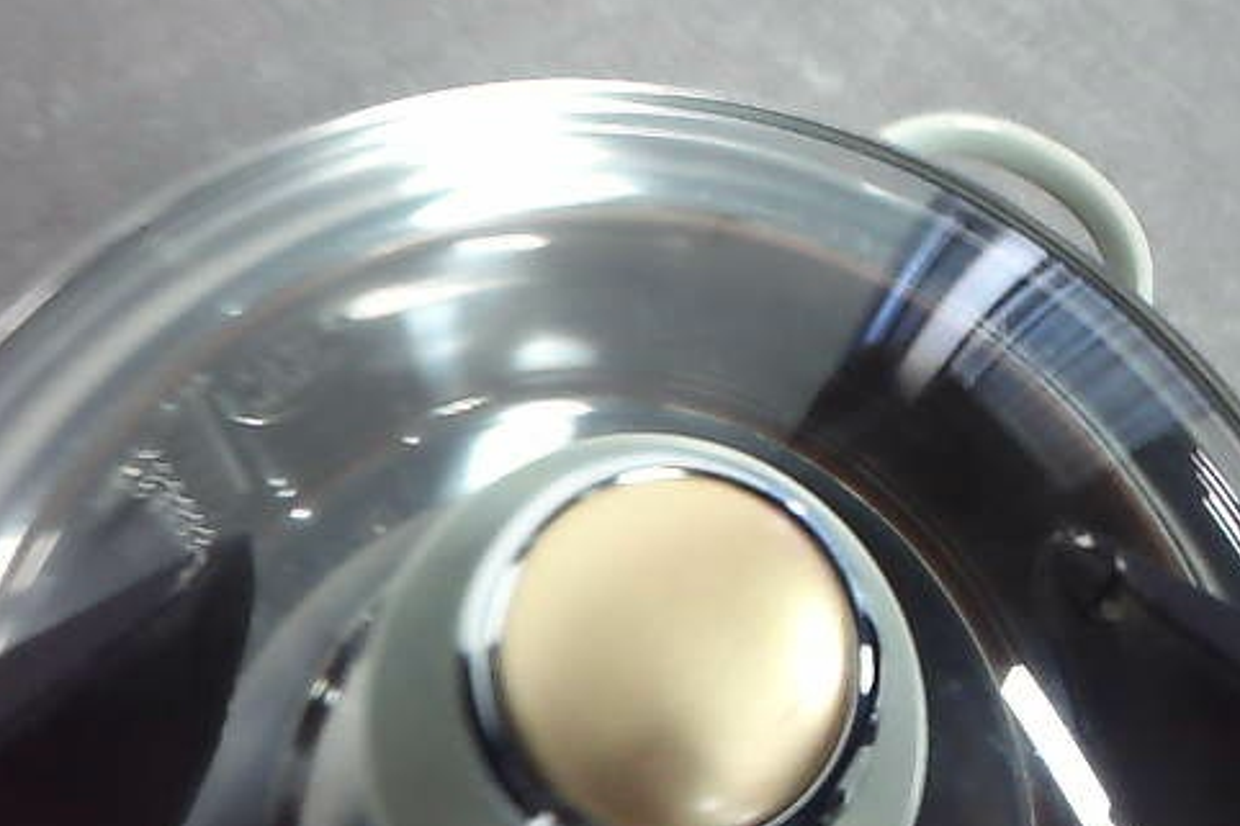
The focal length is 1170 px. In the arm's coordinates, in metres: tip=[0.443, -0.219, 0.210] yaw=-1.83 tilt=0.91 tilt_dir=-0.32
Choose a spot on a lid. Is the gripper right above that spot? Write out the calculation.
Lid: at (430, 304)
Spot straight below the gripper: (650, 566)
Error right in the picture: about -0.038 m
Error up in the picture: about 0.077 m
Picture right, in the arm's axes = (cos(yaw), sin(yaw)) = (cos(-1.83), sin(-1.83)) = (-0.256, -0.967)
Picture up, in the arm's axes = (-sin(yaw), cos(yaw)) = (0.967, -0.256)
Move = error right * picture right + error up * picture up = -0.038 * (-0.256, -0.967) + 0.077 * (0.967, -0.256) = (0.084, 0.017) m
New position = tip + move = (0.443, -0.219) + (0.084, 0.017) = (0.527, -0.202) m
Length of the move = sqrt(0.084^2 + 0.017^2) = 0.086 m
Lined up (within 0.02 m)? 0.086 >= 0.02, so no
